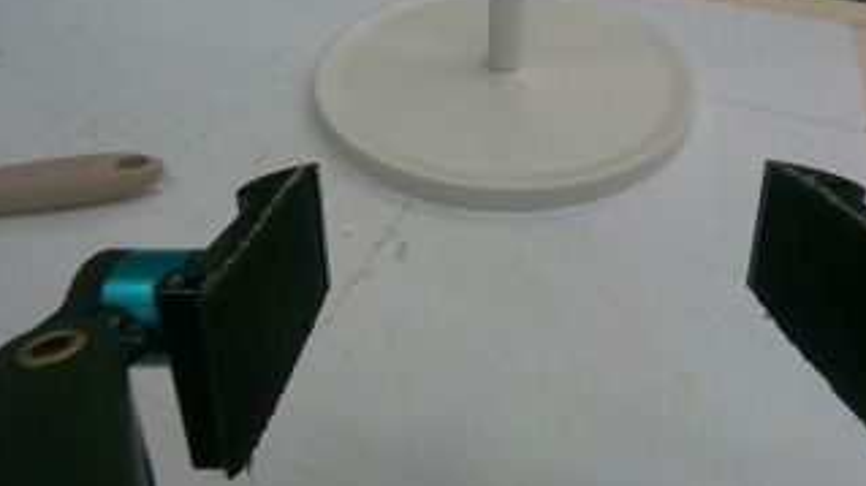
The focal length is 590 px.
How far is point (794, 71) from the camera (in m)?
0.35
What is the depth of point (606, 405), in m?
0.19
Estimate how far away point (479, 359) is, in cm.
20.4
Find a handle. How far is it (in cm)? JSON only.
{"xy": [96, 177], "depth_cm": 25.0}
